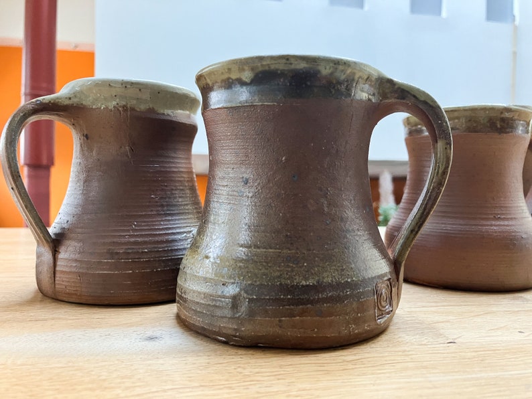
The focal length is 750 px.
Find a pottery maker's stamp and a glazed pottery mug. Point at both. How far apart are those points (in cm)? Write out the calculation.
Pottery maker's stamp: at (383, 300), depth ~ 32.9 cm
Glazed pottery mug: at (299, 204), depth ~ 31.9 cm
Gap in the image plane ~ 5.6 cm
Depth gap = 32.9 - 31.9 = 1.0 cm
Distance = sqrt(gap in the image plane**2 + depth gap**2) = sqrt(5.6**2 + 1.0**2) = 5.7 cm
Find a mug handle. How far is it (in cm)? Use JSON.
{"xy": [437, 168], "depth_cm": 33.7}
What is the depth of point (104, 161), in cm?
37.9
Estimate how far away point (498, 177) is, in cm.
41.3
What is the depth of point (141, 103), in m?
0.375
